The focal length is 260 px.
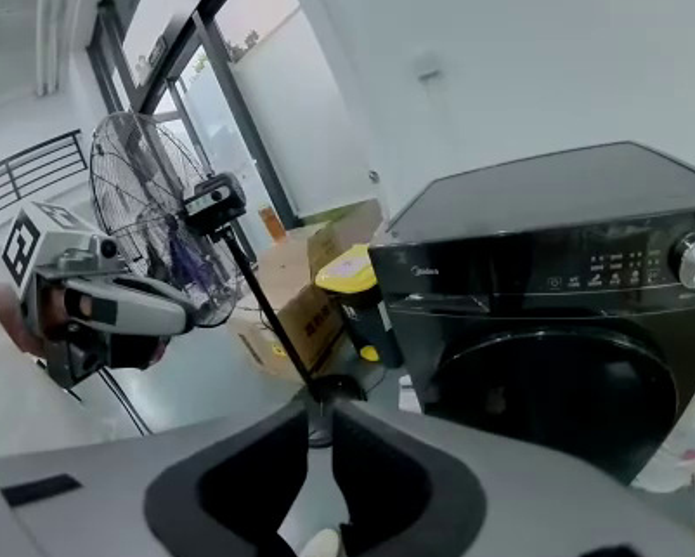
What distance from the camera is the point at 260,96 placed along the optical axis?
1.534 metres

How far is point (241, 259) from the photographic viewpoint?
0.881 metres

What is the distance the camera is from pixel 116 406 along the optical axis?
1.709m

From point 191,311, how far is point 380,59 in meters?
1.150

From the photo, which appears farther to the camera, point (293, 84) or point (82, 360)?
point (293, 84)

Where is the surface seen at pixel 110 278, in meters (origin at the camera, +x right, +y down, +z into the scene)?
(-0.207, 0.000, 0.178)

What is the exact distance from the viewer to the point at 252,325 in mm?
1313

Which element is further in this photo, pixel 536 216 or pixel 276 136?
pixel 276 136

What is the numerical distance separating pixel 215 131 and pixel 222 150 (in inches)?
7.13

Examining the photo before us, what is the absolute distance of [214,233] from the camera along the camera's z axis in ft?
2.672

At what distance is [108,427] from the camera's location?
1483 millimetres

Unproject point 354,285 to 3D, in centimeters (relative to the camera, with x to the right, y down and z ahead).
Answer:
(3.0, 3.0, 111.6)

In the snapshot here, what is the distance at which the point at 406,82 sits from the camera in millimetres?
874

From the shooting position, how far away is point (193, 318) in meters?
0.176

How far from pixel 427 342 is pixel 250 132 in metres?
1.888

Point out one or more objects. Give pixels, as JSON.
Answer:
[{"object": "wall", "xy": [505, 6]}]

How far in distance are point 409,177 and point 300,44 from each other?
108.8cm

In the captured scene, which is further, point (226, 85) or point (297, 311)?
point (226, 85)
